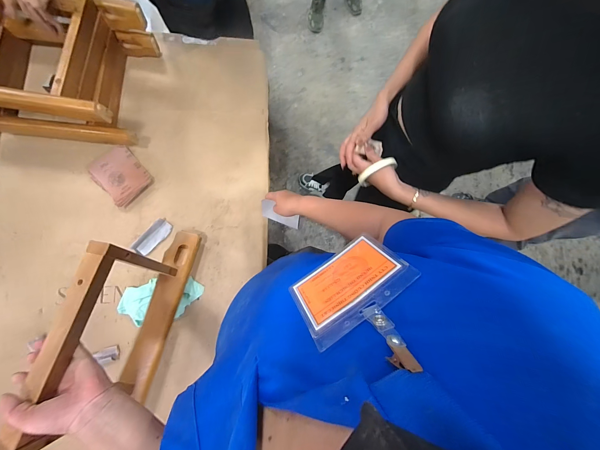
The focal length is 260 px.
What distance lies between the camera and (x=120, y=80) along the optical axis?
783 mm

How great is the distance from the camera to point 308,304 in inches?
9.54

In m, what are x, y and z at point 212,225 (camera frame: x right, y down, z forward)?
(-0.263, 0.003, 0.779)

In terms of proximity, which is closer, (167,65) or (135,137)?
(135,137)

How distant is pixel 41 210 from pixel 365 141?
900 mm

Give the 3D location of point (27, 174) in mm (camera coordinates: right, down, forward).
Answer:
(-771, -144, 733)

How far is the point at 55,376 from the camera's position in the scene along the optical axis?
1.189ft

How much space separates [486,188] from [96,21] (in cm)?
192.0

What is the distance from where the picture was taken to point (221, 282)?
765mm

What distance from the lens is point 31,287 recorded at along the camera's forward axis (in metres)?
0.72

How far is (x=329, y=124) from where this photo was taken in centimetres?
156.5

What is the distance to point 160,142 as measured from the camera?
783mm

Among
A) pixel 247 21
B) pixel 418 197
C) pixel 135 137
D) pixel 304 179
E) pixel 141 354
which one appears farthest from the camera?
pixel 304 179

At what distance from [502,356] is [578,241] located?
6.863 ft

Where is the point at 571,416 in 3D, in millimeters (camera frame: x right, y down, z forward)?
(135, 96, 129)

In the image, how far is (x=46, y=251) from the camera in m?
0.73

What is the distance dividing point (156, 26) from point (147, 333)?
151.2cm

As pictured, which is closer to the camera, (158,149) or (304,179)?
(158,149)

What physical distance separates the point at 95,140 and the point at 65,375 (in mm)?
558

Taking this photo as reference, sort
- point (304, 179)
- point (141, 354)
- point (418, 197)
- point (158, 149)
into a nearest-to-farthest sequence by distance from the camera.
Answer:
point (418, 197) < point (141, 354) < point (158, 149) < point (304, 179)

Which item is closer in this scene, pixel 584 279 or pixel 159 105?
pixel 159 105

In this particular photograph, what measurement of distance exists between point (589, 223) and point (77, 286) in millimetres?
1530

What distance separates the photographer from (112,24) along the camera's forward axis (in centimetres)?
70.7
